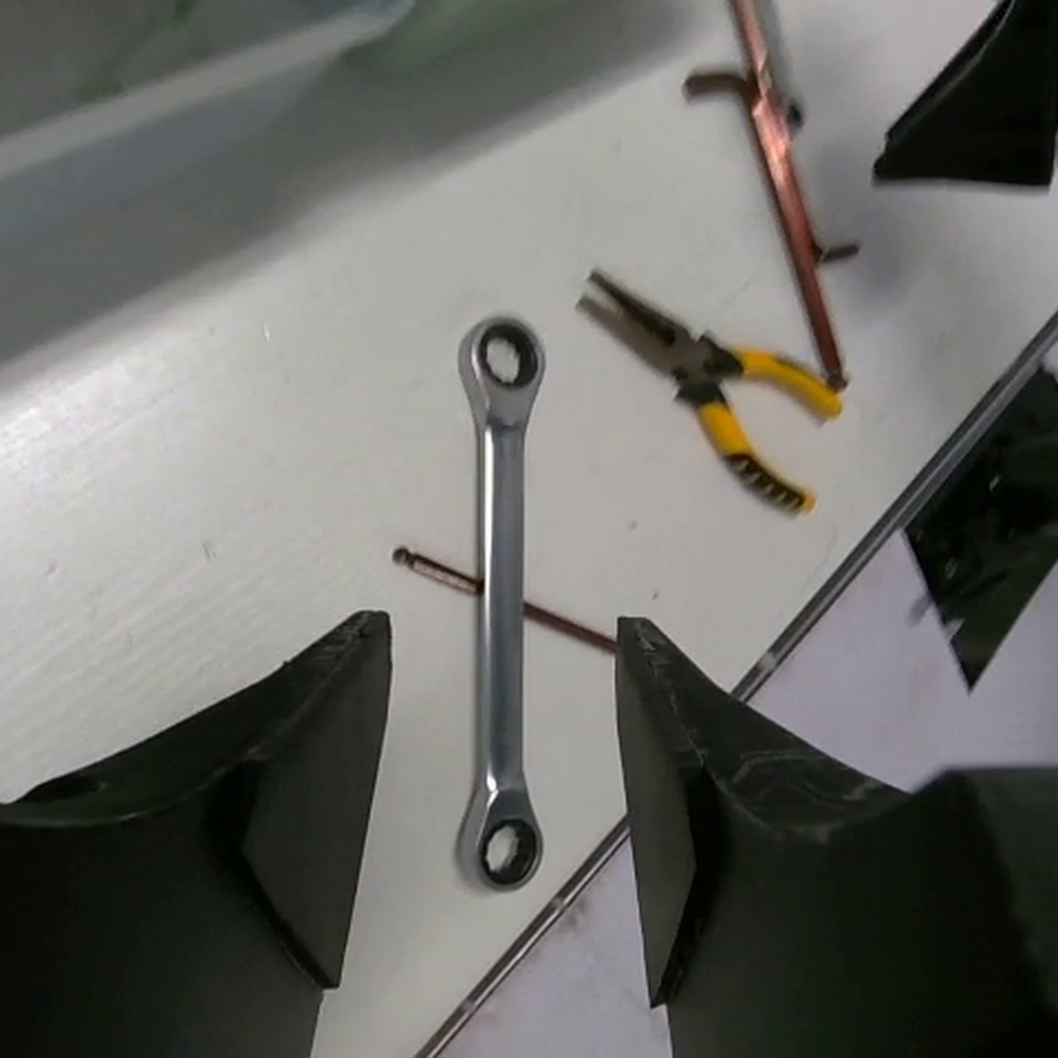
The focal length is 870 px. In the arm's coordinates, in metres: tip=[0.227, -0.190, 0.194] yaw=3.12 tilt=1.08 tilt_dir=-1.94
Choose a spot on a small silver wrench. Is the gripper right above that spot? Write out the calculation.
Small silver wrench: pixel (499, 358)
Spot straight below the gripper: (237, 627)
Offset right in the image ≈ 0.104 m
Offset up in the image ≈ 0.113 m
Image right, in the arm's axes = (cos(yaw), sin(yaw)) = (cos(3.12), sin(3.12)) = (-1.000, 0.022)
Image up, in the arm's axes = (-sin(yaw), cos(yaw)) = (-0.022, -1.000)
Move = offset right · image right + offset up · image up = 0.104 · (-1.000, 0.022) + 0.113 · (-0.022, -1.000) = (-0.106, -0.111) m
New position = tip + move = (0.227, -0.190) + (-0.106, -0.111) = (0.121, -0.301) m
Length of the move = √((-0.106)² + (-0.111)²) = 0.153 m
Lined up (within 0.02 m)? 0.153 ≥ 0.02, so no
